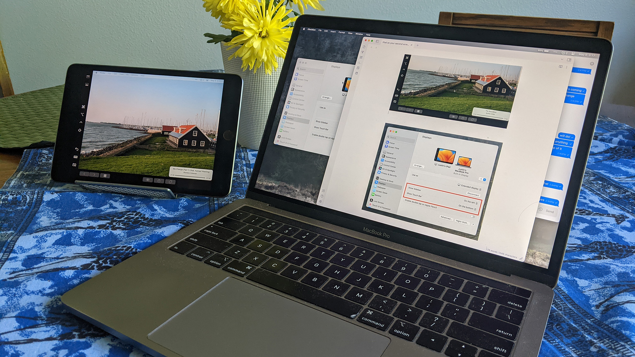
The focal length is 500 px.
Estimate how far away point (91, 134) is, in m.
0.55
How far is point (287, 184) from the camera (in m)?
0.51
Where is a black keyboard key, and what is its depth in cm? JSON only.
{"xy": [305, 293], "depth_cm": 39.0}
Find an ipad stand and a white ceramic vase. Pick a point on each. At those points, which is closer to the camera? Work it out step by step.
Ipad stand: pixel (128, 188), depth ~ 54.4 cm
White ceramic vase: pixel (252, 97), depth ~ 62.6 cm
Depths: 54.4 < 62.6
Answer: ipad stand
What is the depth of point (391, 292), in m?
0.39
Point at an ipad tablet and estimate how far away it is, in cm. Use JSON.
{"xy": [148, 129], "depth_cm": 54.9}
